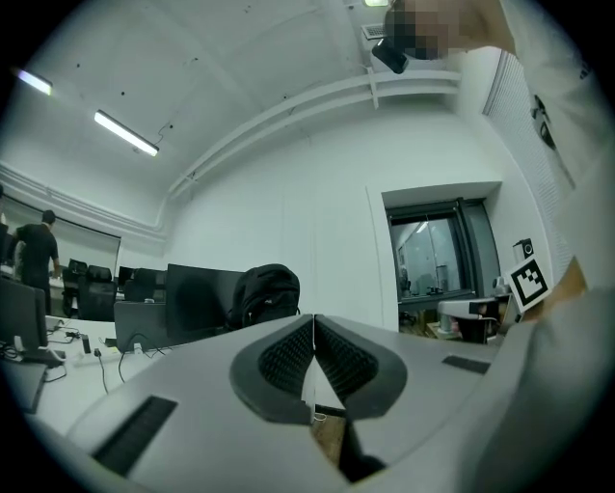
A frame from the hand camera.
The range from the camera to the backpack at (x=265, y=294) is 564 millimeters.
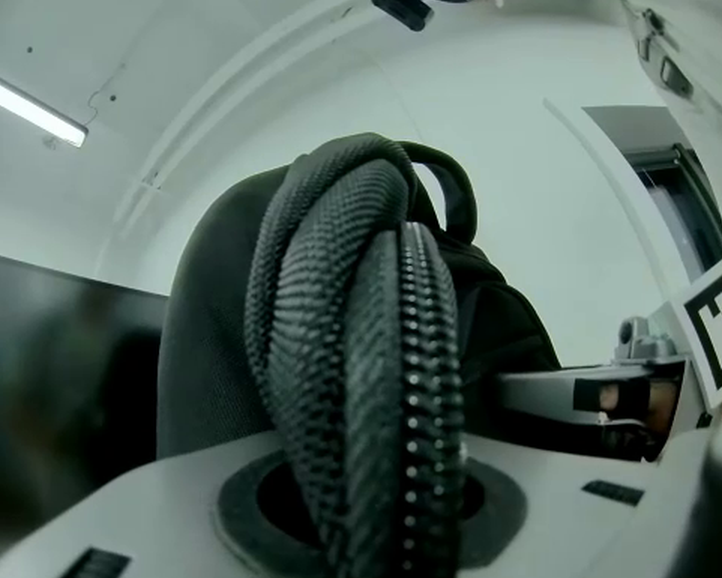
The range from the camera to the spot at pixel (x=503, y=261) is 533 millimeters.
